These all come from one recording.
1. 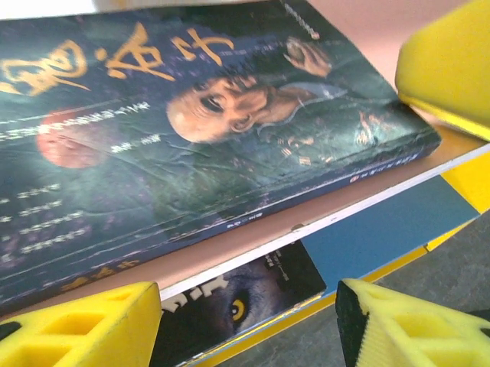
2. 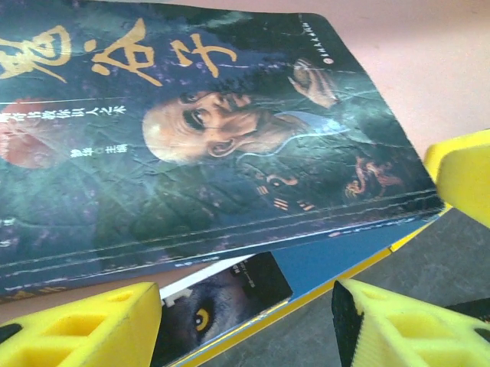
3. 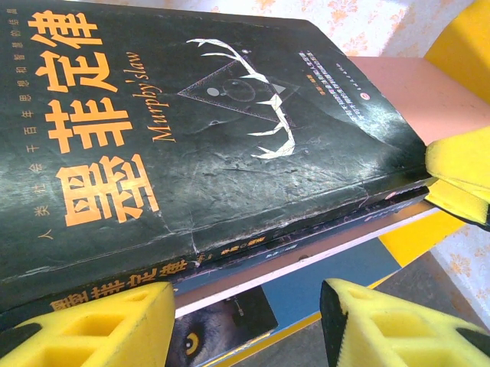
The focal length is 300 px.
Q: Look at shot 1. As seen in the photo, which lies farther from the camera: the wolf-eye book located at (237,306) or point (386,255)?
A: Point (386,255)
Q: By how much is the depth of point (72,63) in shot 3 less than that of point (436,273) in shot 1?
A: 40.6cm
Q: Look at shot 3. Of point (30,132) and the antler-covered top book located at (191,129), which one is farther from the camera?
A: The antler-covered top book located at (191,129)
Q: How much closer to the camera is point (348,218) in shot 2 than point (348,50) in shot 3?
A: 45.5cm
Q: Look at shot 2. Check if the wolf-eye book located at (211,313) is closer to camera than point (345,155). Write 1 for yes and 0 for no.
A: 0
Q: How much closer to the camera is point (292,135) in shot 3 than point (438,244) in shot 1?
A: 39.8cm
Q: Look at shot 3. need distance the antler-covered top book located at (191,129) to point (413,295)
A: 71.6cm
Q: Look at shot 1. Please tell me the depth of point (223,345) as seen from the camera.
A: 31.0cm
